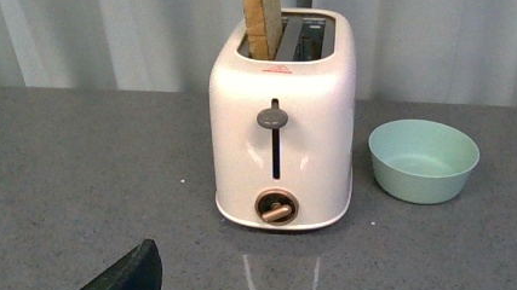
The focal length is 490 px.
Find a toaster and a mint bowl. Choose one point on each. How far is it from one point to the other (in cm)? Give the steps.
Toaster: pixel (282, 134), depth ≈ 39.4 cm
Mint bowl: pixel (424, 162), depth ≈ 57.8 cm
Offset in the image plane ≈ 16.2 cm
Depth offset = 57.8 - 39.4 = 18.4 cm
Straight-line distance = √(offset in the image plane² + depth offset²) = √(16.2² + 18.4²) = 24.5 cm
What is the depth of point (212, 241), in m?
0.46
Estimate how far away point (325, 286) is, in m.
0.42
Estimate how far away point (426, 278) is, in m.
0.43
